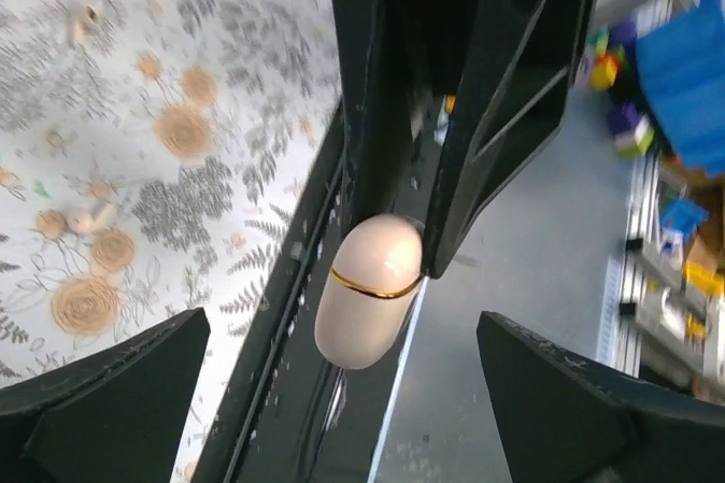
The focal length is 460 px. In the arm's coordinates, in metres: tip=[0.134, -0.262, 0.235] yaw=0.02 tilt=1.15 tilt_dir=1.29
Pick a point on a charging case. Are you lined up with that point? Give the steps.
Charging case: pixel (369, 290)
Going straight down, the gripper lands at: (339, 321)
Gap right in the picture ≈ -0.009 m (measured in the arm's xy plane; from this camera angle, the point appears right of the landing spot)
Gap up in the picture ≈ 0.006 m
Picture right, in the arm's axes = (cos(yaw), sin(yaw)) = (cos(0.02), sin(0.02)) = (1.000, 0.020)
Picture up, in the arm's axes = (-sin(yaw), cos(yaw)) = (-0.020, 1.000)
Move = gap right * picture right + gap up * picture up = -0.009 * (1.000, 0.020) + 0.006 * (-0.020, 1.000) = (-0.009, 0.006) m
New position = tip + move = (0.134, -0.262) + (-0.009, 0.006) = (0.125, -0.256) m
Distance to move = sqrt((-0.009)^2 + 0.006^2) = 0.011 m
Lined up (within 0.02 m)? 0.011 < 0.02, so yes
